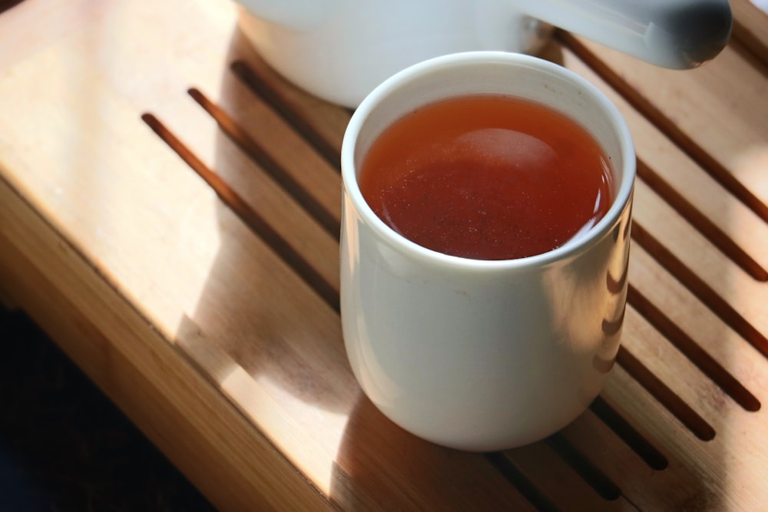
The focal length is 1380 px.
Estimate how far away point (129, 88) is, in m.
0.450
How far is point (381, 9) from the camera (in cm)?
39.7
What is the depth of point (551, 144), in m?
0.343
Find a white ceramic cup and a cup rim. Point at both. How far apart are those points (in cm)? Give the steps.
White ceramic cup: at (473, 307), depth ≈ 30.9 cm
Cup rim: at (475, 262), depth ≈ 30.1 cm
Offset across the image ≈ 1.0 cm
Depth offset = 30.9 - 30.1 = 0.8 cm
Distance = √(offset across the image² + depth offset²) = √(1.0² + 0.8²) = 1.3 cm
